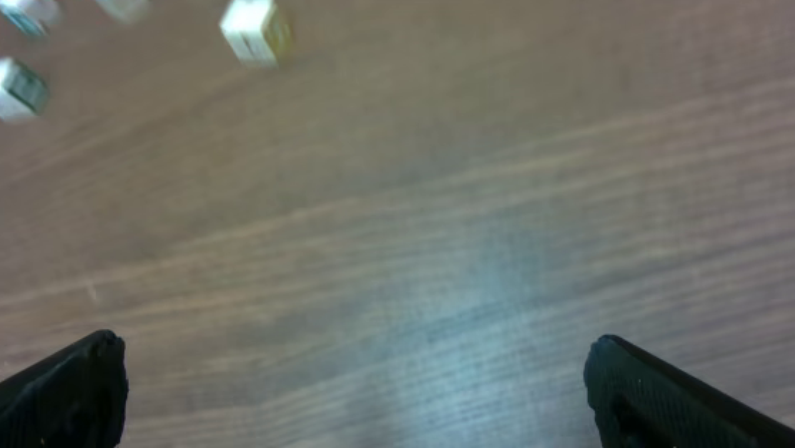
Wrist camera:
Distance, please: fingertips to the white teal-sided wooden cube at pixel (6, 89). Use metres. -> 0.371 m
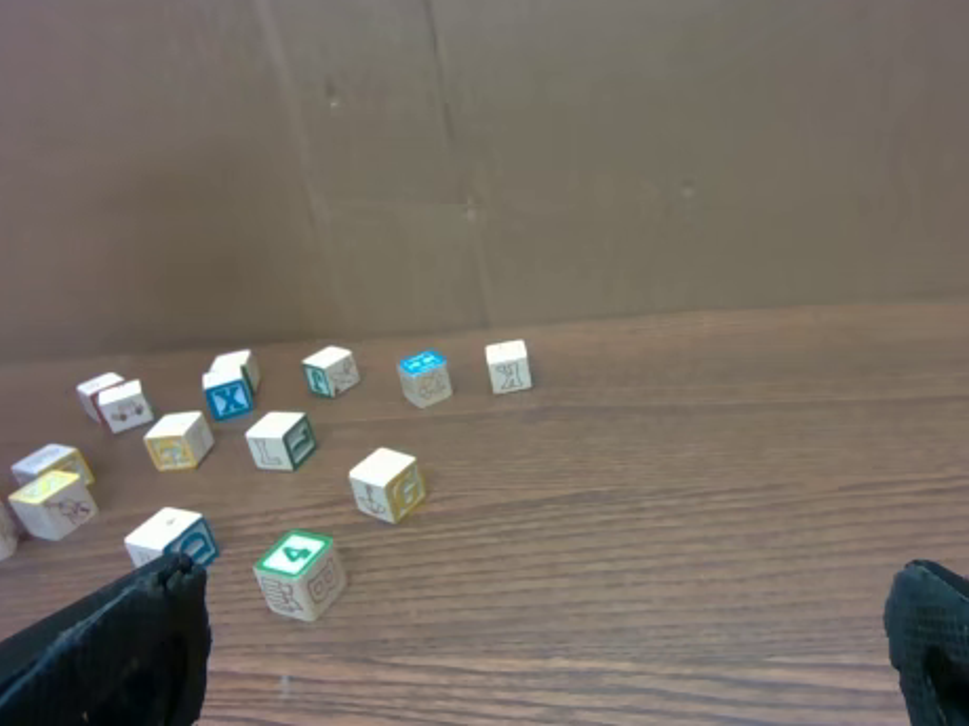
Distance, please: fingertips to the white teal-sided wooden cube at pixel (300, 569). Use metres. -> 0.283 m
